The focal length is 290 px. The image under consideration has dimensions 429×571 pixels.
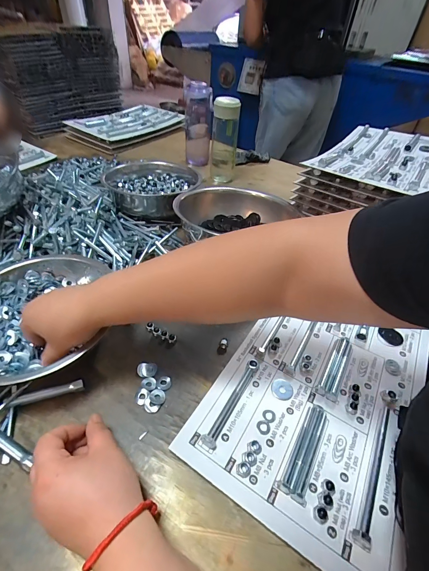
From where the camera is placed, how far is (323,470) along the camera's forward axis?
31.3 centimetres

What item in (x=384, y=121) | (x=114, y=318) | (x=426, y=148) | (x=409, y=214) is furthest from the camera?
(x=384, y=121)

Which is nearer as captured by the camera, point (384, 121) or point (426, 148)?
point (426, 148)

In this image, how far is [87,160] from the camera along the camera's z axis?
818mm

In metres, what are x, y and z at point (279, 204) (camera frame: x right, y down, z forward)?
(0.142, -0.177, 0.621)

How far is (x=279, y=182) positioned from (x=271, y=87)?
2.357 ft

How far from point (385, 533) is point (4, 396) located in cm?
43.8

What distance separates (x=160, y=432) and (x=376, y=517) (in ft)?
0.78

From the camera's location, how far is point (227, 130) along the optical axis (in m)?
0.82

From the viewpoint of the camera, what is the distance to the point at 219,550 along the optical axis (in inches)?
10.45

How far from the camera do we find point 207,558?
26.1cm

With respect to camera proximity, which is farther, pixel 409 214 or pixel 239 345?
pixel 239 345

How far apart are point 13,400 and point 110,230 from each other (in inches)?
14.13

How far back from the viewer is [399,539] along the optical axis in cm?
27.4

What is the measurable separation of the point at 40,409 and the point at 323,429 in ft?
1.13

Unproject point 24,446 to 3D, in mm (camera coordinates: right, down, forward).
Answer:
(-211, 179, 317)

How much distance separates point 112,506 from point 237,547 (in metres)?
0.13

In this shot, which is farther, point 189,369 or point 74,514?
point 189,369

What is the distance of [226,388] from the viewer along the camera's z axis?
1.204 ft

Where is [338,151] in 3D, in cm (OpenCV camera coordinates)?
(28.5, -30.8, 65.5)

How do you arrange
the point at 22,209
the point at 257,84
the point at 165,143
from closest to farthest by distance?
the point at 22,209, the point at 165,143, the point at 257,84

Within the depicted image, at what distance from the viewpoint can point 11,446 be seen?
1.001 ft

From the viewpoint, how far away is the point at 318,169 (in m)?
0.56
